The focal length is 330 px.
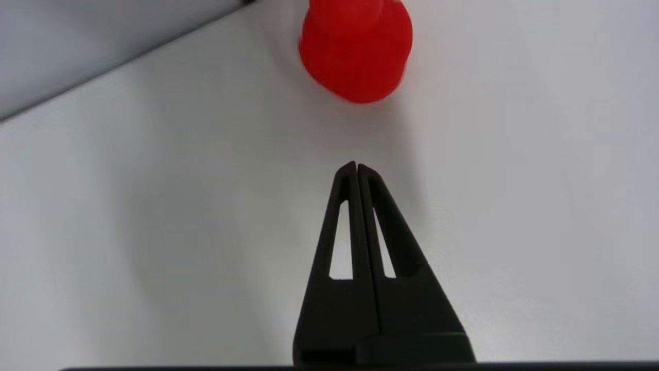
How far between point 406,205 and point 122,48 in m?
0.160

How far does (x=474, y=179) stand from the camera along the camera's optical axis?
0.520 ft

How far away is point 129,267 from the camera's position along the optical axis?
17.6 cm

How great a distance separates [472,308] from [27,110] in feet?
0.832

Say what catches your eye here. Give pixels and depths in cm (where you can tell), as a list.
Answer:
- tiny glossy red rubber duck (356, 49)
- white tabletop (154, 232): 17.4 cm

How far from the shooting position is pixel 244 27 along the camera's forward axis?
0.165 metres

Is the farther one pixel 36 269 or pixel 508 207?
pixel 36 269

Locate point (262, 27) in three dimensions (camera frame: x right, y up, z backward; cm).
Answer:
(-3.6, 8.1, -16.4)

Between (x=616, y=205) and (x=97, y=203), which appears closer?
(x=616, y=205)

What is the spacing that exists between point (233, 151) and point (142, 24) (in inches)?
2.72

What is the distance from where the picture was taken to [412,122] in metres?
0.160

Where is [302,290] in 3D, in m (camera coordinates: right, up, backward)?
(-0.016, -0.051, -0.168)

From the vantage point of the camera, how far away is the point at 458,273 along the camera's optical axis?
0.161 m

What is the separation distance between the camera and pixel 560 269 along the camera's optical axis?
15.7 cm

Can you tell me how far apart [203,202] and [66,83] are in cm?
9.7

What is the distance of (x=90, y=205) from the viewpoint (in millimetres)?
176

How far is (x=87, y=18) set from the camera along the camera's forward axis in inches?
5.36
